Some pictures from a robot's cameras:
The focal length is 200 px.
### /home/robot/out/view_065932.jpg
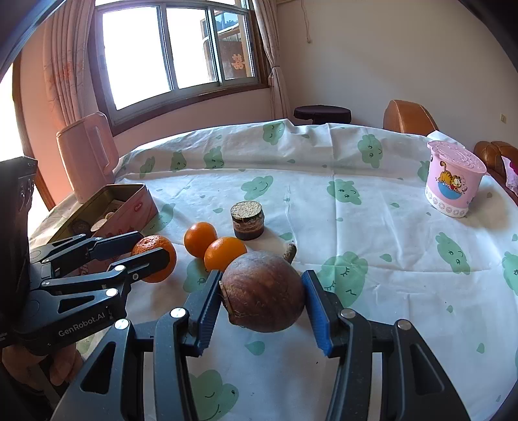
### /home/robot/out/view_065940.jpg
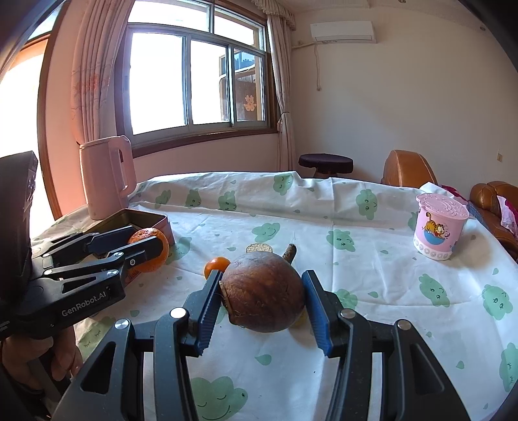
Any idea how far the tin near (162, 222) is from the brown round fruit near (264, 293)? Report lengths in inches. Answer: I'd say 9.7 inches.
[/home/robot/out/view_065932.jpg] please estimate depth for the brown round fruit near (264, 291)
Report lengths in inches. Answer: 3.5 inches, roughly.
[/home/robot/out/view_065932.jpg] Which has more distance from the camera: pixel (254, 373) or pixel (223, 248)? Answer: pixel (223, 248)
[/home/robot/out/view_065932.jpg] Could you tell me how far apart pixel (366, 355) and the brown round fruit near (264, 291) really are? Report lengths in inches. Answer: Close to 2.1 inches.
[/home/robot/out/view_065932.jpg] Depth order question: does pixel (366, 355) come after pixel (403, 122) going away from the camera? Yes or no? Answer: No
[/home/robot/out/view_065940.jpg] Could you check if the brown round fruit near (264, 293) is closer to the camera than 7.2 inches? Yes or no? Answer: Yes
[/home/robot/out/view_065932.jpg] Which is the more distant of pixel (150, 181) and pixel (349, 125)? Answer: I think pixel (150, 181).
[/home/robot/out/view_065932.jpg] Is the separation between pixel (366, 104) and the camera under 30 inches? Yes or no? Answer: No
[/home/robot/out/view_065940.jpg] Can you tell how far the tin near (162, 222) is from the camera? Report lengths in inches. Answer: Roughly 11.0 inches.
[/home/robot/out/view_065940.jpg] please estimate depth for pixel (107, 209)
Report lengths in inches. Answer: The camera is 16.5 inches from pixel (107, 209).
